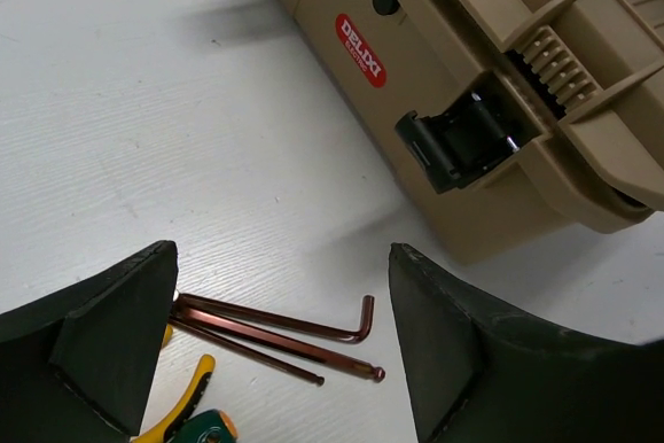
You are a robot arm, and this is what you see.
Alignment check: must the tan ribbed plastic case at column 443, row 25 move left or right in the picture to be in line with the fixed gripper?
left
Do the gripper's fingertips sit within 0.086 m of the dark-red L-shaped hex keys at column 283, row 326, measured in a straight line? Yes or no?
No.
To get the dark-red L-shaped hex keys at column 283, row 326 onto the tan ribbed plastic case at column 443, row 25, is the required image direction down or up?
up
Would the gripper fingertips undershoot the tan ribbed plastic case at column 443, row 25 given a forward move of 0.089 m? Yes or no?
Yes.
